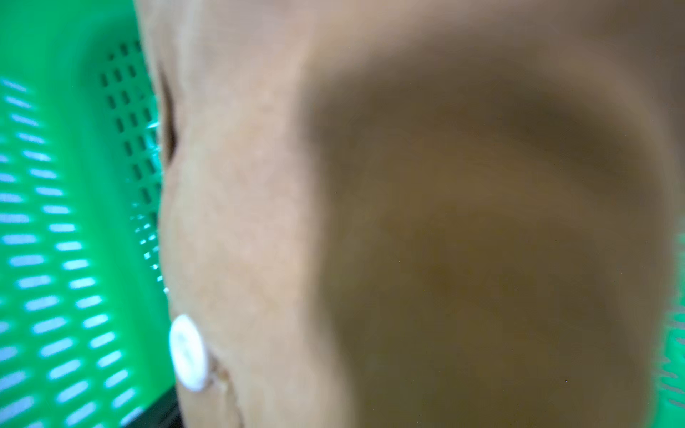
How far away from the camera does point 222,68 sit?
6.1 cm

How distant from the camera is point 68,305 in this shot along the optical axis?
11.5 cm

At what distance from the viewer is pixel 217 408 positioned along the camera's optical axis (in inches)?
2.56

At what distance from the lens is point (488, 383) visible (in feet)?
0.22

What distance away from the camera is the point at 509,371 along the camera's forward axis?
0.225 feet

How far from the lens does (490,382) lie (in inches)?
2.62

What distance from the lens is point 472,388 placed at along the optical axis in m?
0.07

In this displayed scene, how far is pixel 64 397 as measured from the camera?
0.11m

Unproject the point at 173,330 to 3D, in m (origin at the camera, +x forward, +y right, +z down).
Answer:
(0.061, -0.045, 0.027)

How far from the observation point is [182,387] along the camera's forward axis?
0.07 m
